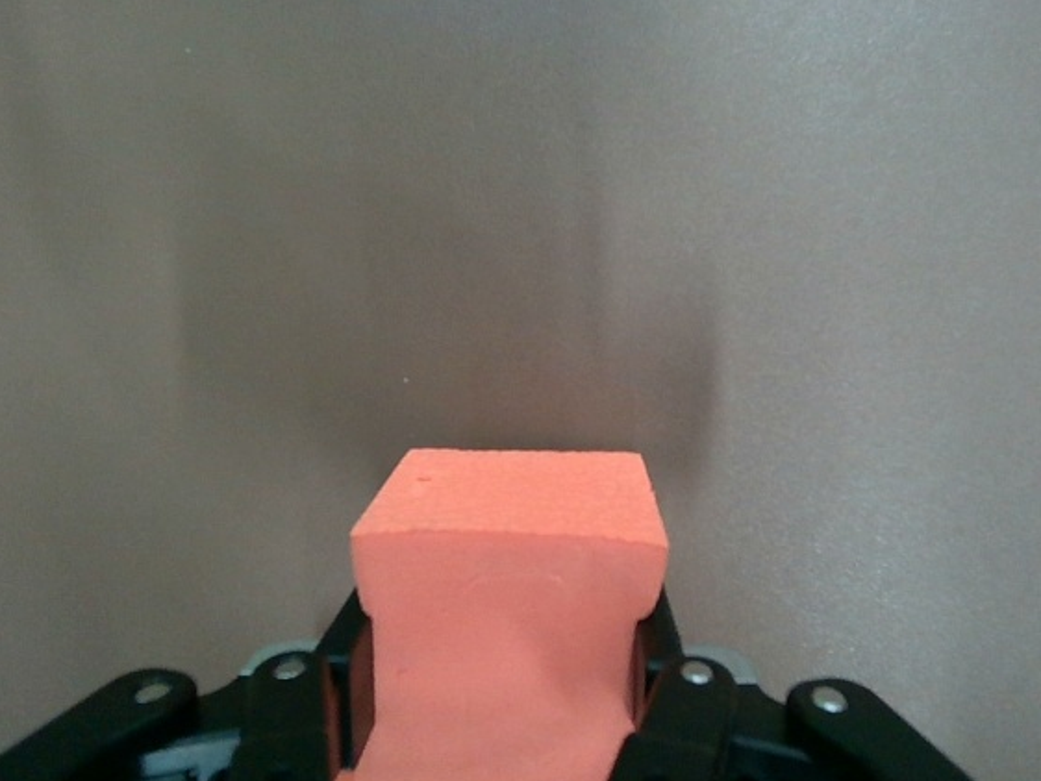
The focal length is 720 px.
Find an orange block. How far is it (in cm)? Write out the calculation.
Position in the image: (508, 567)
Edge pixels: (373, 623), (634, 623)
Size in pixels = 634 - 373 = 261 px
Physical size ≈ 4.8 cm
Depth = focal length · physical size / size in pixels = 720 · 4.8 / 261 = 13.2 cm
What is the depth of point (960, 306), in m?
0.18
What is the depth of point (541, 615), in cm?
13.1
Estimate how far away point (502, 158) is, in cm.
18.9
